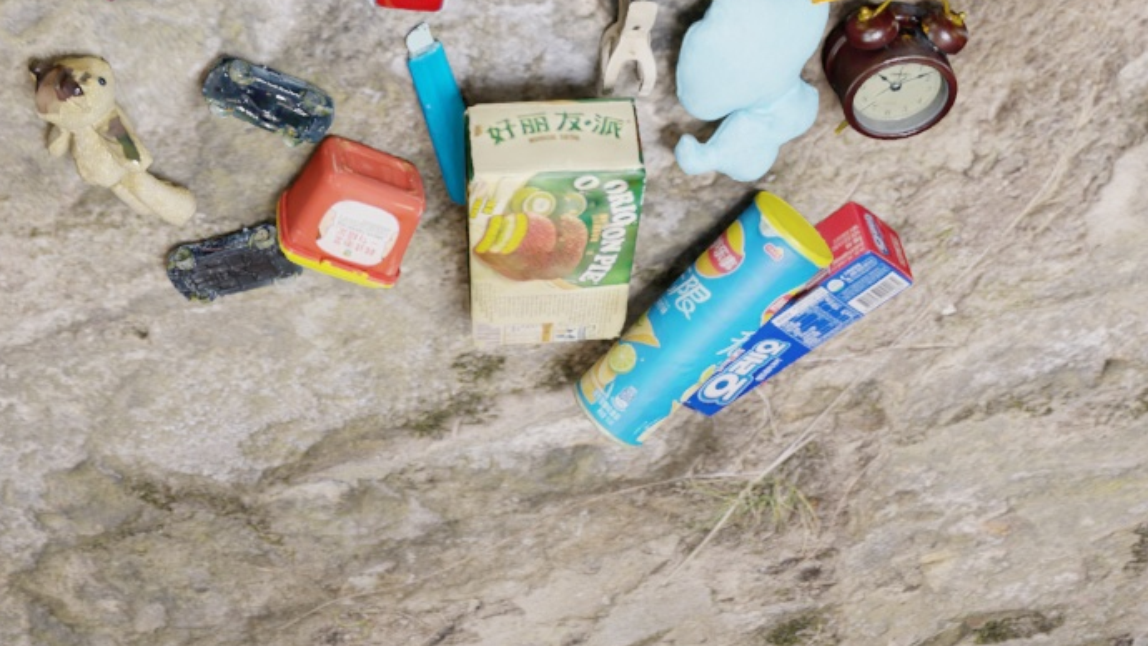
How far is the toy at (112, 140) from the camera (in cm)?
104.2
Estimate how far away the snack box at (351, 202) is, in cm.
107.2
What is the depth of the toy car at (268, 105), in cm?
102.9
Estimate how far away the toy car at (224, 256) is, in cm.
113.1
